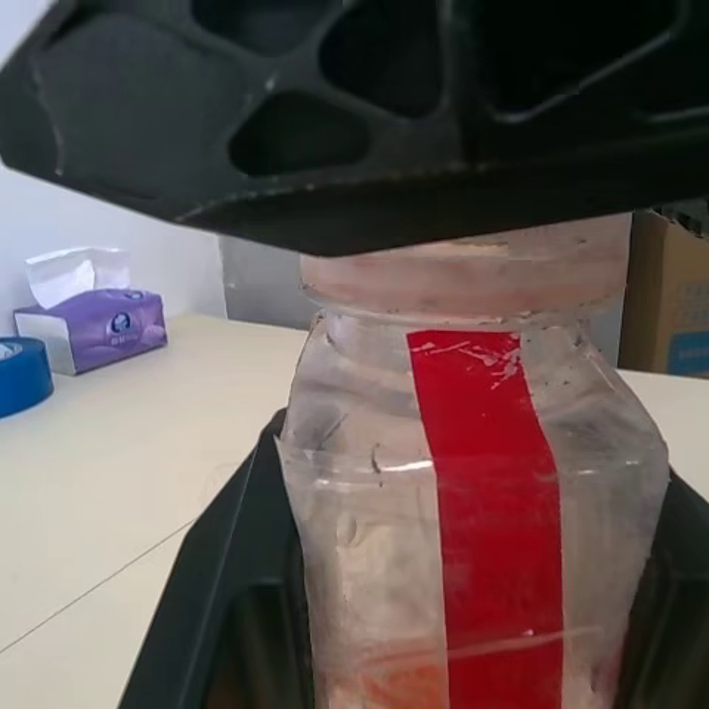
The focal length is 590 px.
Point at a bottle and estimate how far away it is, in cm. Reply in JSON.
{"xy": [476, 468], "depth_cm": 5.7}
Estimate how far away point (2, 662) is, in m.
0.24
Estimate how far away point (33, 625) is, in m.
0.26
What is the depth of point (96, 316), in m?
0.60
